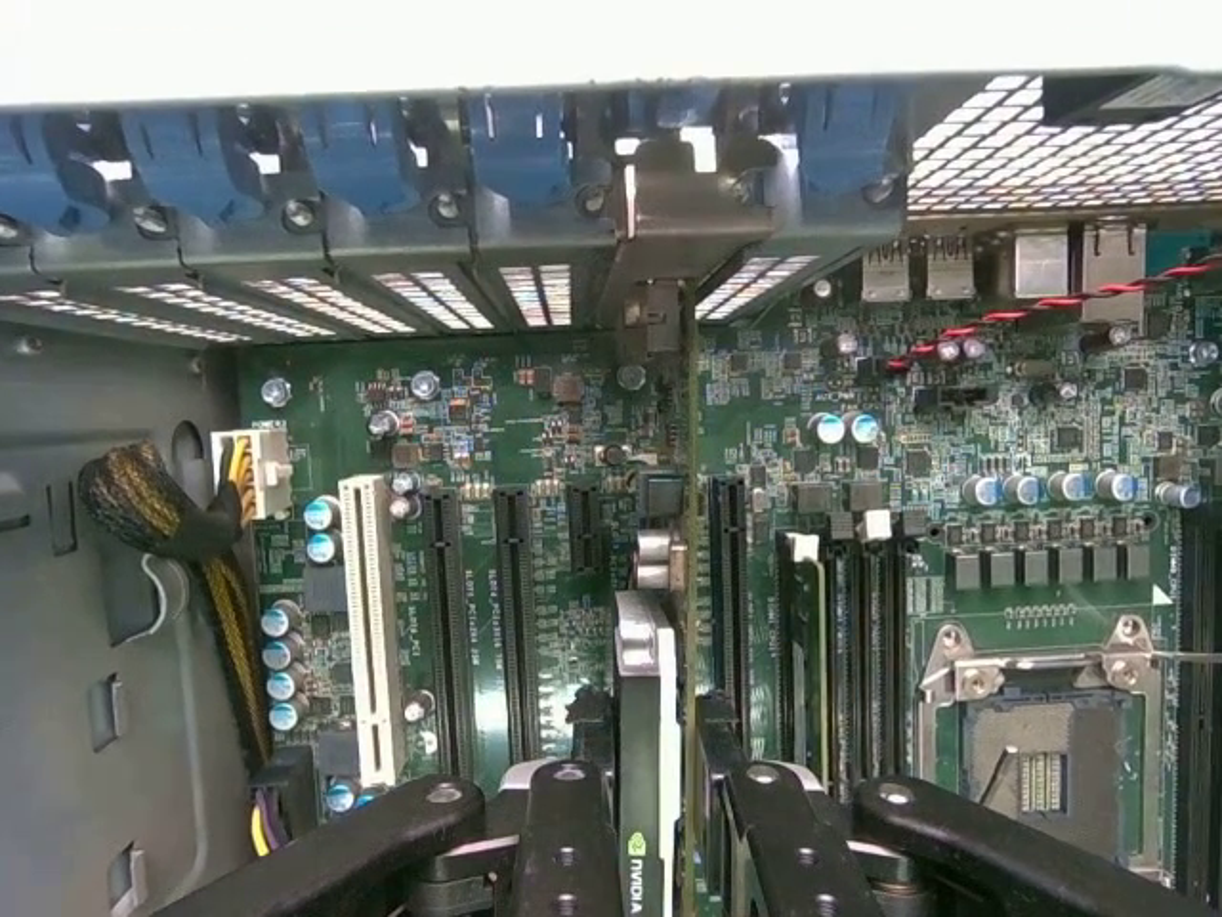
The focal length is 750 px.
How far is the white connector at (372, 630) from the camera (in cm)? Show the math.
Real span ≈ 1.2 cm
Opposite edges: (349, 632), (395, 629)
Apparent span = √((395 - 349)² + (632 - 629)²) = 46 px
Distance = focal length × real span / apparent span = 750 × 1.2 / 46 = 19.6 cm
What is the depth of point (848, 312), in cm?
21.7
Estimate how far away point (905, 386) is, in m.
0.220
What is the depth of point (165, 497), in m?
0.148
